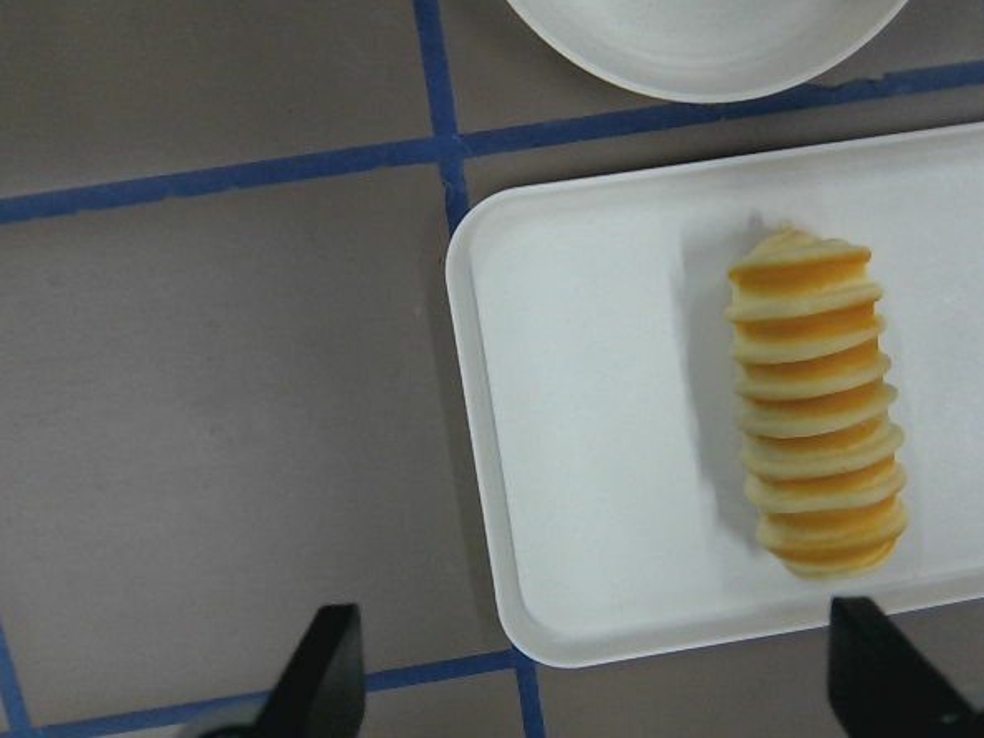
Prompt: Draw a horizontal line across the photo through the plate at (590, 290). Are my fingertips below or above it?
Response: The fingertips appear below the plate at (590, 290) in the photo.

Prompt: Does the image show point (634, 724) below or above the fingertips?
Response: In the image, point (634, 724) is below the fingertips.

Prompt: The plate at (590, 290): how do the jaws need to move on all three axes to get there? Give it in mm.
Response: It needs 12 mm right, 60 mm up and 183 mm forward.

